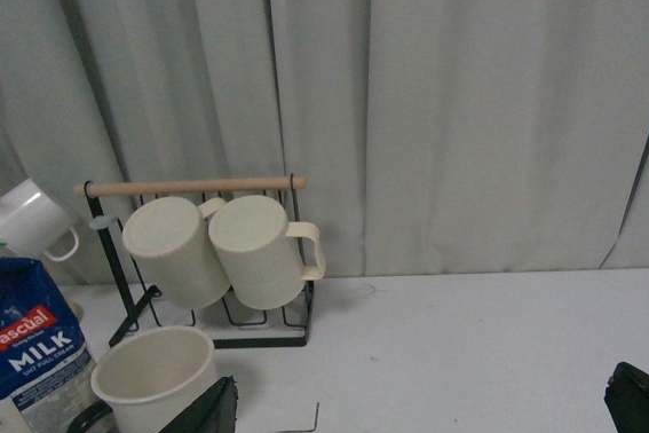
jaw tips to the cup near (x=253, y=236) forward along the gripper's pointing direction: 13 inches
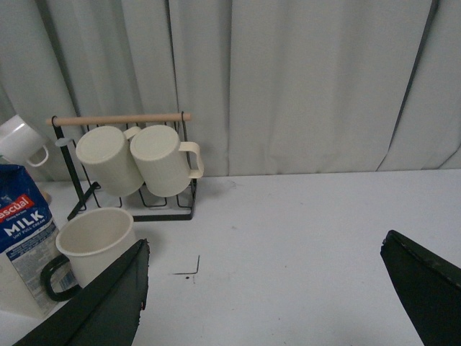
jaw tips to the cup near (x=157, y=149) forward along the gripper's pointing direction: 13 inches
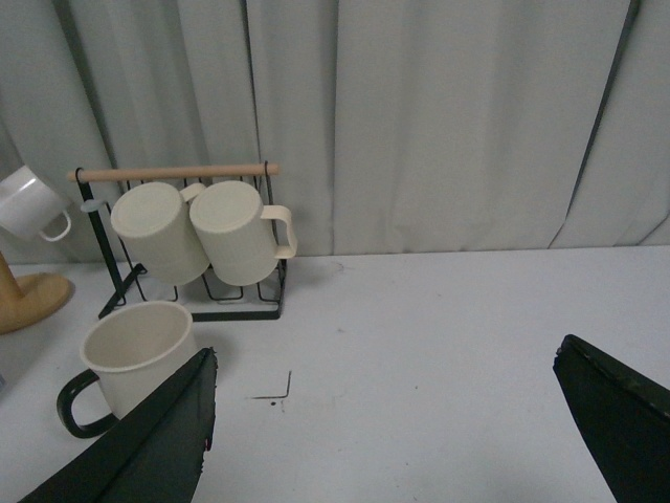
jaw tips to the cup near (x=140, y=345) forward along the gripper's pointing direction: 10 inches
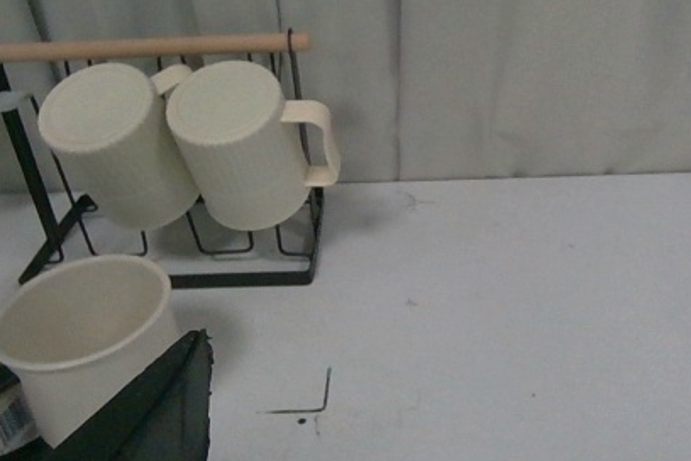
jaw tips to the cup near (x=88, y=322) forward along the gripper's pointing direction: 10 inches
